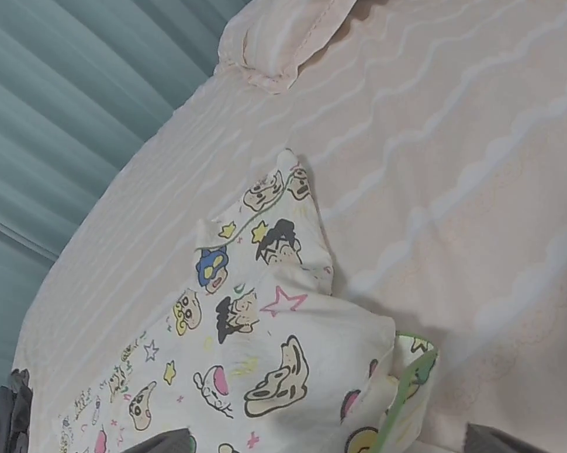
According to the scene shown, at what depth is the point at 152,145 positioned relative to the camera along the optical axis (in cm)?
98.5

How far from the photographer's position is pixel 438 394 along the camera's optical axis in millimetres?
124

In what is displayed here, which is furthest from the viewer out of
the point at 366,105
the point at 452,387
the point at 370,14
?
the point at 370,14

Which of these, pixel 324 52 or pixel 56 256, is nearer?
pixel 324 52

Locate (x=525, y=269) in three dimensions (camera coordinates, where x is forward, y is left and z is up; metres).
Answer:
(0.131, -0.129, -0.019)

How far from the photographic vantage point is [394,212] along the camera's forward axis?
20.9cm

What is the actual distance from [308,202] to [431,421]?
19.0 cm

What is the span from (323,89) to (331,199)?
22.1 centimetres

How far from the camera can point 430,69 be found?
0.28 meters

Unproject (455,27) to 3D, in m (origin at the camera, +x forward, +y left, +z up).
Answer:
(0.314, -0.202, 0.258)

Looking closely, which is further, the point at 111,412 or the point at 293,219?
the point at 111,412

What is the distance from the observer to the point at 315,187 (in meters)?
0.28

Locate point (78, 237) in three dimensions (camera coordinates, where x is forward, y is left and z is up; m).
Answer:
(1.071, 0.794, -0.014)

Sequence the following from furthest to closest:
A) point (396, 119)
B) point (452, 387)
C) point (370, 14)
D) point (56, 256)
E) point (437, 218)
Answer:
point (56, 256)
point (370, 14)
point (396, 119)
point (437, 218)
point (452, 387)

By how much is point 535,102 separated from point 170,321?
0.39 metres

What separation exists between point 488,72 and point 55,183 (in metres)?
1.69

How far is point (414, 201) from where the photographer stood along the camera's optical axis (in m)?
0.20

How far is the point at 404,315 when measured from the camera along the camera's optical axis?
0.16 m

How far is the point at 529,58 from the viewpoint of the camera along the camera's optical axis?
0.22m

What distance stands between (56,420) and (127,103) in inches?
50.81

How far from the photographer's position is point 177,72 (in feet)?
4.28

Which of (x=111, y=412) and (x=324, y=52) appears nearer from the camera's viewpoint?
(x=111, y=412)

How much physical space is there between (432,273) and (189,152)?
571 millimetres
